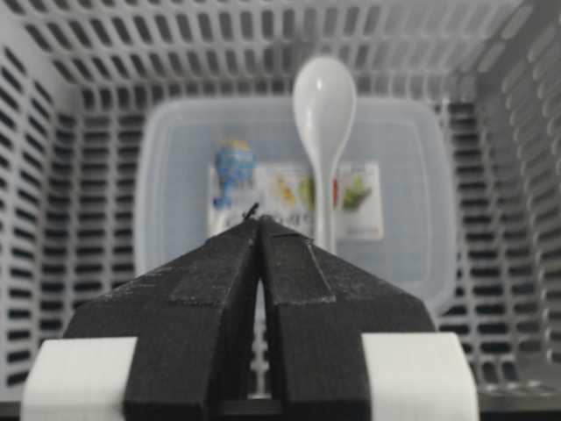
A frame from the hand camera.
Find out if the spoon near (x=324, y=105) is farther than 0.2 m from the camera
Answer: yes
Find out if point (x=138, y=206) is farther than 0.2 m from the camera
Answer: yes
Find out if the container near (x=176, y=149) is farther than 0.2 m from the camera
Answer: yes
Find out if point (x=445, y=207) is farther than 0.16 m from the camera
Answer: yes
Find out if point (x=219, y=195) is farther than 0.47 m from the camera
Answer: no
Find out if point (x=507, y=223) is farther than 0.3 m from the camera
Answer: yes
